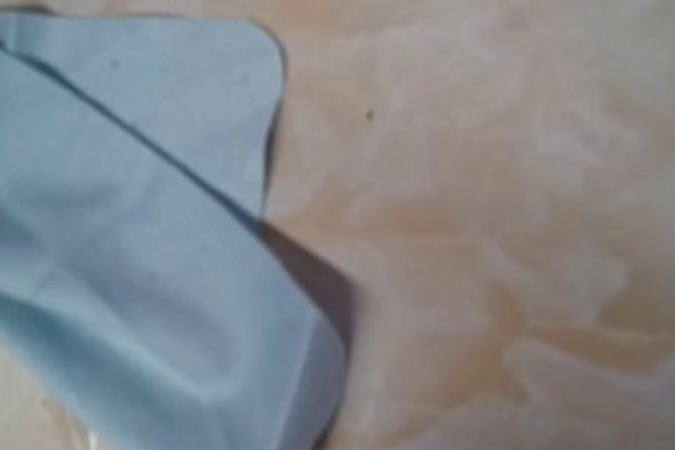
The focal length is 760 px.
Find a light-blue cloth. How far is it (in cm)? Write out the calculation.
Position in the image: (64, 165)
Edge pixels: (104, 20), (104, 438)
Size in the image = 438 - 20 = 418 px
Physical size ≈ 8.3 cm
Depth = focal length · physical size / size in the image = 760 · 8.3 / 418 = 15.1 cm
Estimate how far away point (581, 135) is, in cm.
12.0
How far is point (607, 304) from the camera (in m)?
0.12
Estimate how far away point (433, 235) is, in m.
0.13
